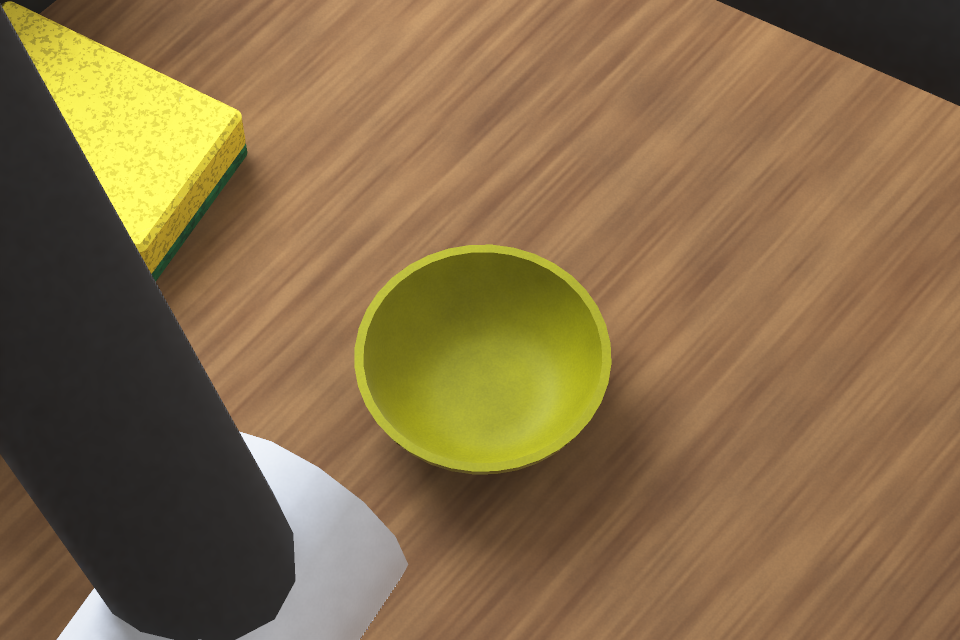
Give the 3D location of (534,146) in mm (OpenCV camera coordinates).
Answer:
(19, -62, 886)

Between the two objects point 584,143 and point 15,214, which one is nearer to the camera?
point 15,214

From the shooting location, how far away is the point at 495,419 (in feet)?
2.720

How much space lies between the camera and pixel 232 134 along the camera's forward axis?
862 mm

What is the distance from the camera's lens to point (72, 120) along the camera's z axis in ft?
2.825

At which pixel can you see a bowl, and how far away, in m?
(482,359), 0.840 m

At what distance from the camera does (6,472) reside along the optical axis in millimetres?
825

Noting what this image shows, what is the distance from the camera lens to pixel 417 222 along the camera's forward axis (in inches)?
34.29

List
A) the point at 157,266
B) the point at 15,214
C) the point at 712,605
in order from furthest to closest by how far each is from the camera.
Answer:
the point at 157,266 > the point at 712,605 > the point at 15,214

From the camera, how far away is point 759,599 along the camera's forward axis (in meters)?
0.802

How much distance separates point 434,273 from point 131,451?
29.1 centimetres

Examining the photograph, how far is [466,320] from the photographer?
2.773 ft

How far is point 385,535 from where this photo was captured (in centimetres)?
64.7

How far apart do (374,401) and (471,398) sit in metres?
0.040

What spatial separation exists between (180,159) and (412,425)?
12.4cm

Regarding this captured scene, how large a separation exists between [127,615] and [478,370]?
9.75 inches

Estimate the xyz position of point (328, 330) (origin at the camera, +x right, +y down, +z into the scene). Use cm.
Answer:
(-5.2, 0.4, 85.0)

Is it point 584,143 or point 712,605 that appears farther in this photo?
point 584,143
